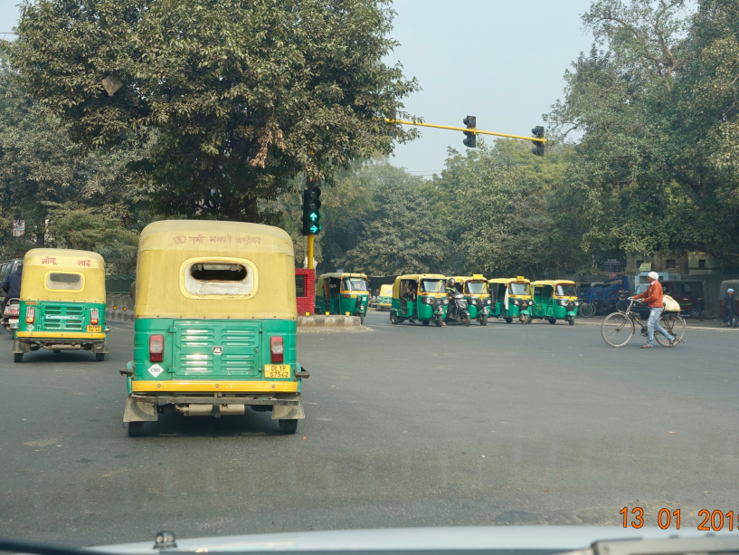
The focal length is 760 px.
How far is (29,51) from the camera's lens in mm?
19904

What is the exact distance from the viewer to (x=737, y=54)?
29.6 metres

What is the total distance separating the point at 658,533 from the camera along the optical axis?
218cm

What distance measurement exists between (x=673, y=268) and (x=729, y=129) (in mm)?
21745

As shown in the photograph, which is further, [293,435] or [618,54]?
[618,54]

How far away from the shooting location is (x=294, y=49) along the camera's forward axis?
64.2ft

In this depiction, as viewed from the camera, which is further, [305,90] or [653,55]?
[653,55]

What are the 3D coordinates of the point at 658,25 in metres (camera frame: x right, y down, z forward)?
(14.64, -12.76, 38.36)

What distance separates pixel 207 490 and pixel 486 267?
150 feet

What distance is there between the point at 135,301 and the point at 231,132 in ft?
43.3

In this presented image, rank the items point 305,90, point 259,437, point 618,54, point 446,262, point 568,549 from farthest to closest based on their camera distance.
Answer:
point 446,262, point 618,54, point 305,90, point 259,437, point 568,549

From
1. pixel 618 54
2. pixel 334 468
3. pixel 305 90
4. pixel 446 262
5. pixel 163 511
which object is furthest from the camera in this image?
pixel 446 262

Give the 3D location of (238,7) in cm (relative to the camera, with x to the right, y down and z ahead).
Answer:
(-333, -684, 1931)

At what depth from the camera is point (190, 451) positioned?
23.1 ft

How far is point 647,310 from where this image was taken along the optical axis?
39.8 metres

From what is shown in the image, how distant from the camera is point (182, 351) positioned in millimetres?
7773

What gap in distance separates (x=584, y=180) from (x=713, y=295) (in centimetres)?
1074

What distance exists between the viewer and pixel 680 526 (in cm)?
467

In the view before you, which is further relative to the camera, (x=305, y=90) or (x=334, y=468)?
(x=305, y=90)

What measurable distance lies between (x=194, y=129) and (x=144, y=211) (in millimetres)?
17954

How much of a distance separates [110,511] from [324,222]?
58.7 m

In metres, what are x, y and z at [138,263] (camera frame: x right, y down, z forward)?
(-2.52, -0.16, 8.33)

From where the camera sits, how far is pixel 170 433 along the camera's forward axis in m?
8.00
